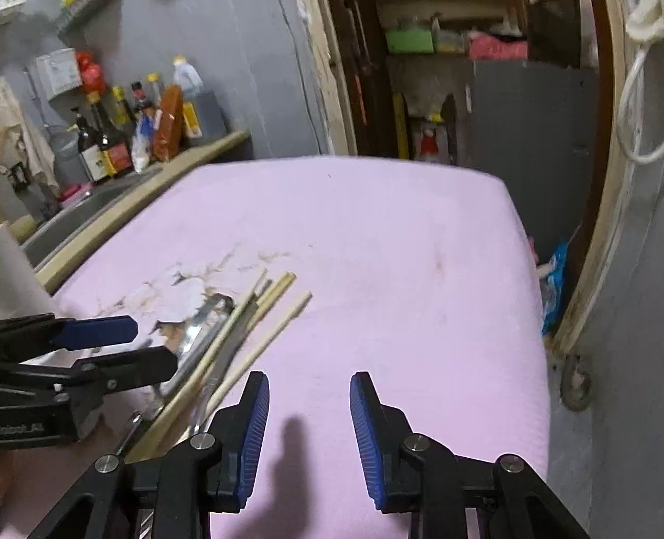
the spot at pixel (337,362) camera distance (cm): 17.0
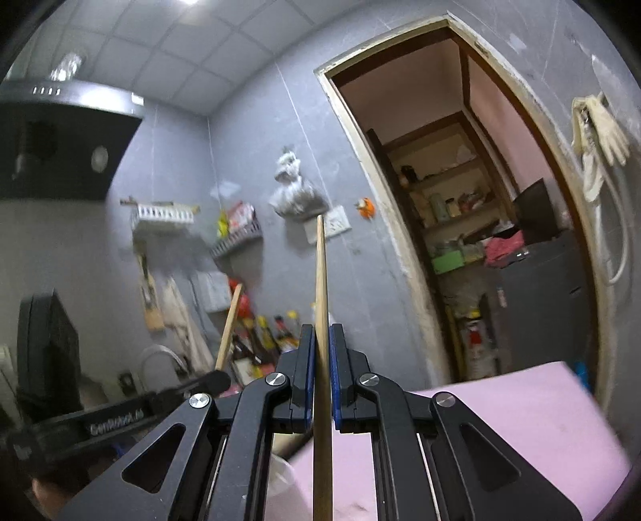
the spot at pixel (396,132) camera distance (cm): 187.0
